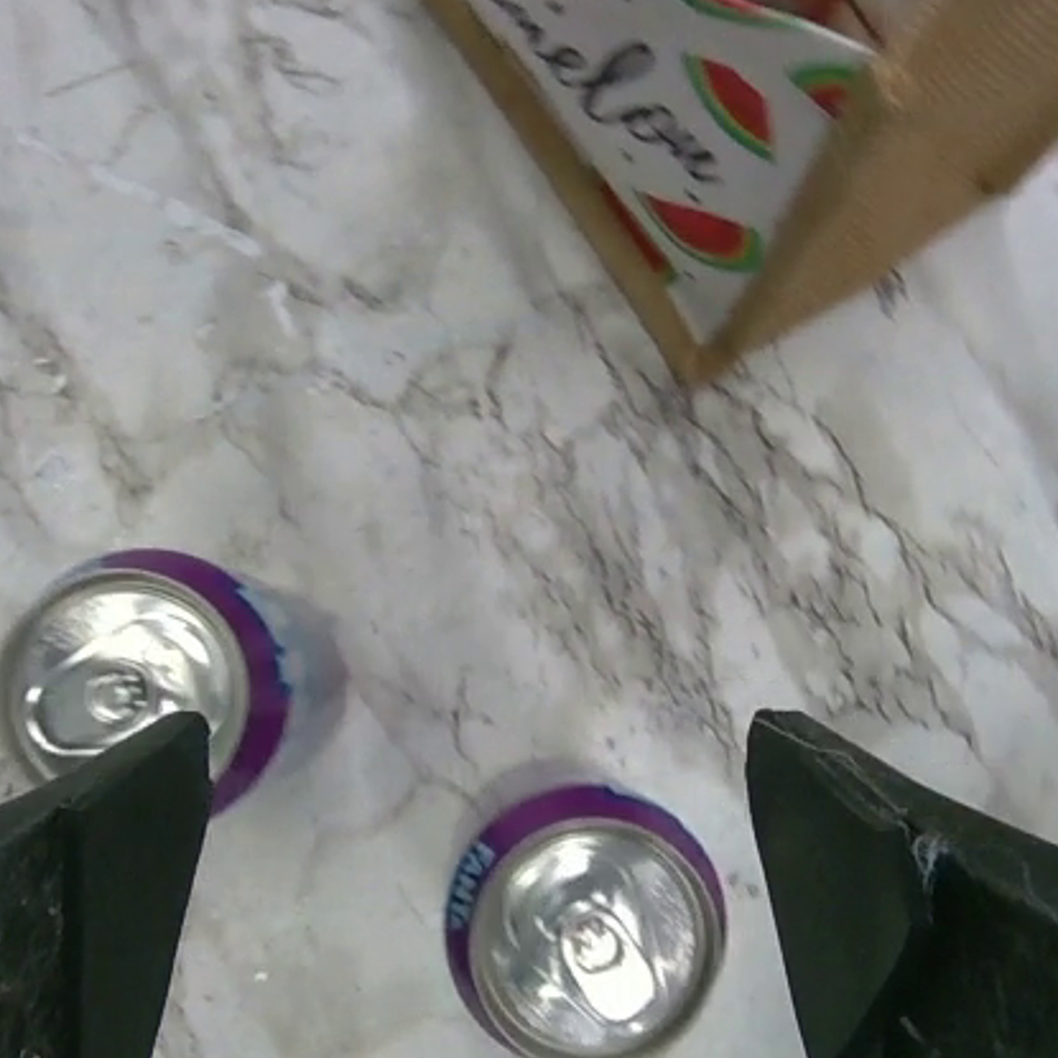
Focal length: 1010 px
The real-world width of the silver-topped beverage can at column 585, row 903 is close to 2.4 inches.
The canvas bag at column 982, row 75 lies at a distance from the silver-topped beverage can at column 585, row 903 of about 8.6 inches.
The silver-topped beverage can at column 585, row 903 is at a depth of 8.5 inches.
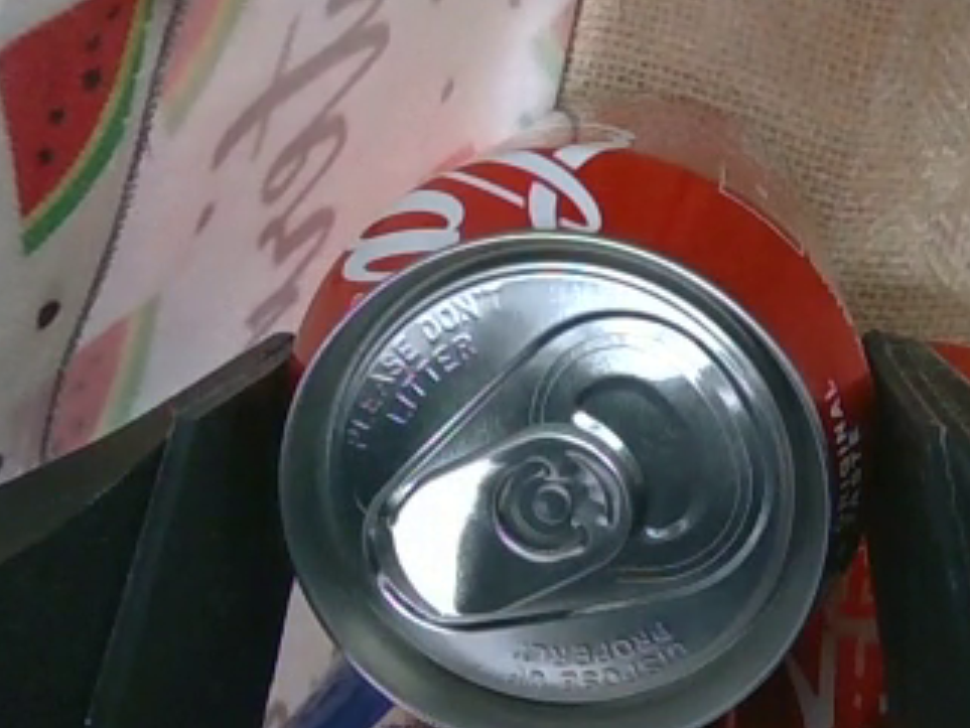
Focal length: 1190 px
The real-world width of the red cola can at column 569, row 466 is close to 2.4 inches.
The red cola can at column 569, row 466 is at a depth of 4.4 inches.
